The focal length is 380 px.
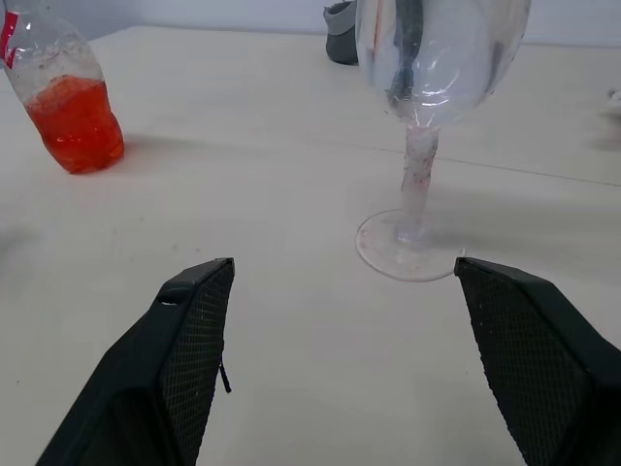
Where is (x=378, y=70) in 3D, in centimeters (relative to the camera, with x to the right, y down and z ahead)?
(3.0, -7.0, 16.3)

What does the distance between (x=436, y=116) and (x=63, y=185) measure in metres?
0.31

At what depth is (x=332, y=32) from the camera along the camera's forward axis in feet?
1.68

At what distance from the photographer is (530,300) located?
2.82 inches

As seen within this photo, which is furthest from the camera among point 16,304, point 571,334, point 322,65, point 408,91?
point 322,65

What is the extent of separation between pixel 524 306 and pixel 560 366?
0.042 ft

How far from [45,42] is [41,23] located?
0.01m

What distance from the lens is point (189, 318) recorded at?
7.0 centimetres

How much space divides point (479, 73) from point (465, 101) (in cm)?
1.2

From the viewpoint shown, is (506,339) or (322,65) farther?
(322,65)

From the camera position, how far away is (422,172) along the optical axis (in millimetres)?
206

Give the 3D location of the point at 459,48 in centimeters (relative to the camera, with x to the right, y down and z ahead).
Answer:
(5.9, -7.3, 14.9)

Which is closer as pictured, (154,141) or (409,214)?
(409,214)

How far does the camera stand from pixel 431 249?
236 millimetres

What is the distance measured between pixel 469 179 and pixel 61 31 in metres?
0.33

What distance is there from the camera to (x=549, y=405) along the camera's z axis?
0.07m

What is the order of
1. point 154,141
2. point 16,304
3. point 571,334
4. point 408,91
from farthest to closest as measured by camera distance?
1. point 154,141
2. point 16,304
3. point 408,91
4. point 571,334

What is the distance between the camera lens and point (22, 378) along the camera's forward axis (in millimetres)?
184

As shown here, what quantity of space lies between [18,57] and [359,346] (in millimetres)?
304

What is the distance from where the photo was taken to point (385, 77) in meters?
0.16

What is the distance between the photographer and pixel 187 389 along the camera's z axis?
0.07 metres

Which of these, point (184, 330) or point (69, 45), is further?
point (69, 45)

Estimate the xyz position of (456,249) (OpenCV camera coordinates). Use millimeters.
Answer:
(91, 10, 234)
